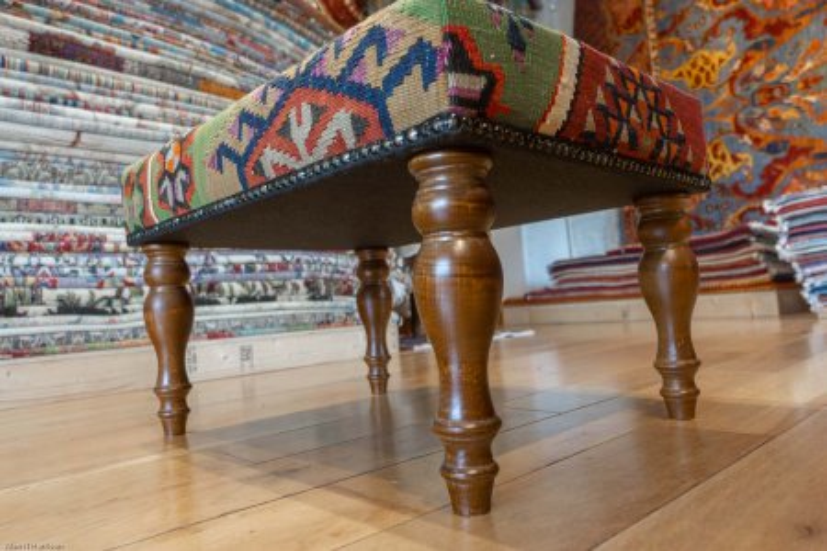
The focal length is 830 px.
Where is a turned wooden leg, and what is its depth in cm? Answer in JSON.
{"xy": [458, 313], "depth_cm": 53.0}
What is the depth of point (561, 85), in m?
0.580
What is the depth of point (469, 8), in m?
0.527
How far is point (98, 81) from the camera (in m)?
1.403
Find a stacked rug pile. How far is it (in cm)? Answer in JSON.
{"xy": [713, 259], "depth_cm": 219.4}
